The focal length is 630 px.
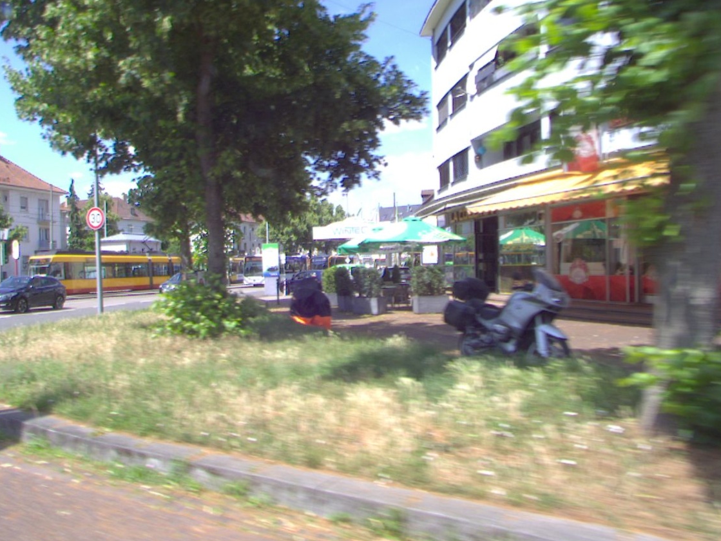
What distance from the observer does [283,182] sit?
12210 millimetres

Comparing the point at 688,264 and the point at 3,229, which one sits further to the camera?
the point at 3,229

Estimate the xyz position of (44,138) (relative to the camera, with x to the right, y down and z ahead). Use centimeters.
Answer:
(-520, -208, 1012)

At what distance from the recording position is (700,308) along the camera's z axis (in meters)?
3.82

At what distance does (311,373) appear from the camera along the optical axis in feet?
21.4

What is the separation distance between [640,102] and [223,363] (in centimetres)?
528

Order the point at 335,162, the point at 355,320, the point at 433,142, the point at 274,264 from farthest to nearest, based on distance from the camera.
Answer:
the point at 274,264
the point at 433,142
the point at 355,320
the point at 335,162

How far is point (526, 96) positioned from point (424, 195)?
7008cm

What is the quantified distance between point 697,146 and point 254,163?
875 centimetres

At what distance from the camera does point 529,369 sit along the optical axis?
6411 mm

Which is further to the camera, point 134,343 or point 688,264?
point 134,343

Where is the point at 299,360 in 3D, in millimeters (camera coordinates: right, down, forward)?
(-750, 1043, 7567)

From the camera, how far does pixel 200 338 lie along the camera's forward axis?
31.6 feet

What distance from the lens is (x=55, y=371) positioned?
6.71 metres

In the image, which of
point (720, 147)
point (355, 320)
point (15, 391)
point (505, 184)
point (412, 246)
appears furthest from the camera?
point (412, 246)

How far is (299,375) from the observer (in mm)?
6703

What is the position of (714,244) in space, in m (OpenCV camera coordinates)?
(2.01, -0.14, 3.74)

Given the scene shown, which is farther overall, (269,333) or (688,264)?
(269,333)

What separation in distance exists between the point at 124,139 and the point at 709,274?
372 inches

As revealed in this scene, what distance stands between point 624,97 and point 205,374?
4.56 m

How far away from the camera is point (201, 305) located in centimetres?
989

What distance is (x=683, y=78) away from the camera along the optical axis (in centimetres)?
341

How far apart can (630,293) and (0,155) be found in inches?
2641
